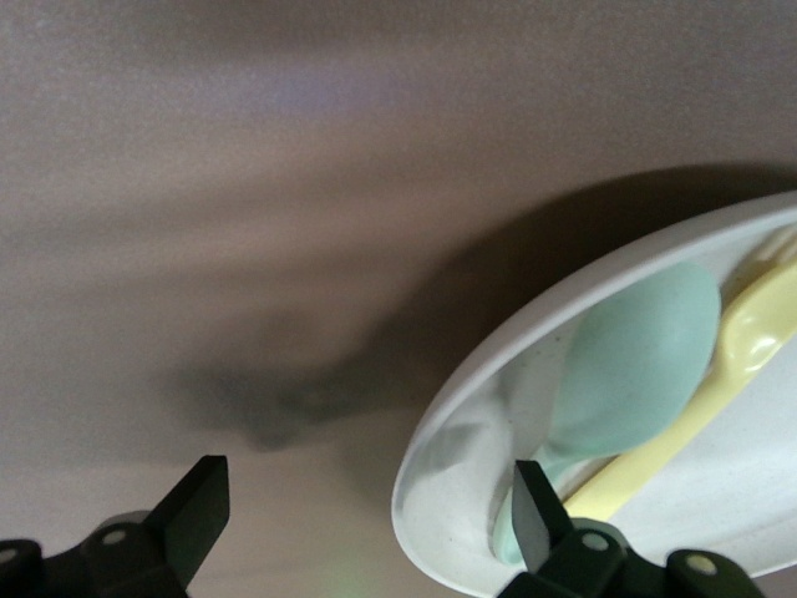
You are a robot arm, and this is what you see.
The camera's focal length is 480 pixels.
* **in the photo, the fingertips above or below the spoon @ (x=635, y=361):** Below.
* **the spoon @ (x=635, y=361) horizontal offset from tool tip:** Right by 67 millimeters.
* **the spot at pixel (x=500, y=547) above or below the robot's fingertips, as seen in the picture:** Below.
